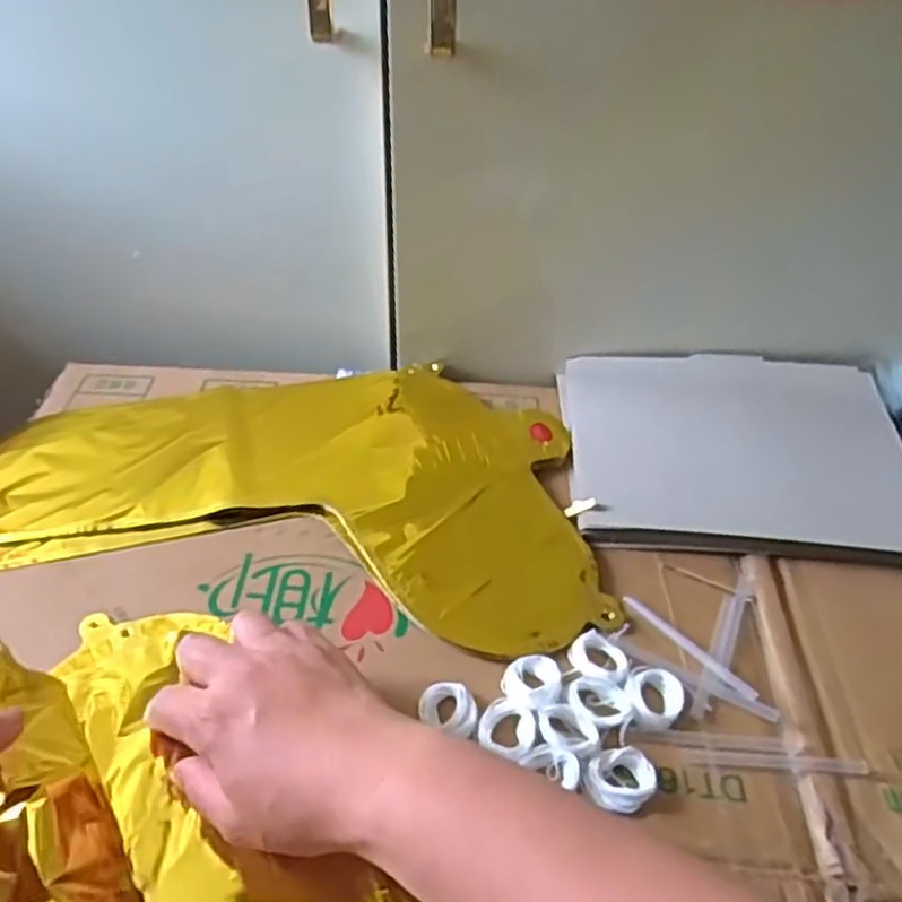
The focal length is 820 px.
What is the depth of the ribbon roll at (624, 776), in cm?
36.9
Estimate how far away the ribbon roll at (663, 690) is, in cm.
39.9
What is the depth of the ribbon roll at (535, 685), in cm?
40.6
